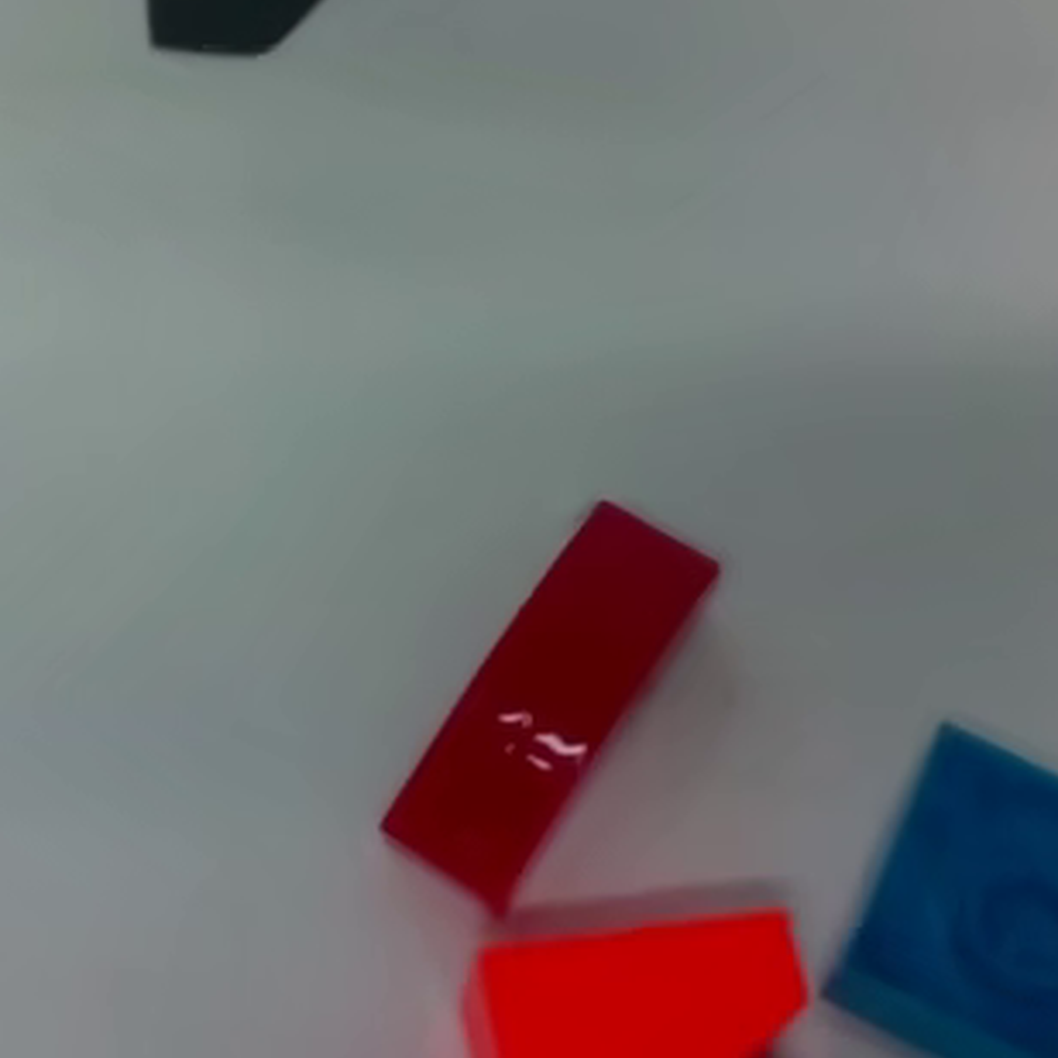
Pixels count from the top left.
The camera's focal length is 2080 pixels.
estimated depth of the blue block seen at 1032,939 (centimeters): 21
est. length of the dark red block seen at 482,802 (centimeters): 5
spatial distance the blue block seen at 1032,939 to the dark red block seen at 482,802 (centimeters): 6
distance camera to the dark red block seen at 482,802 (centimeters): 22
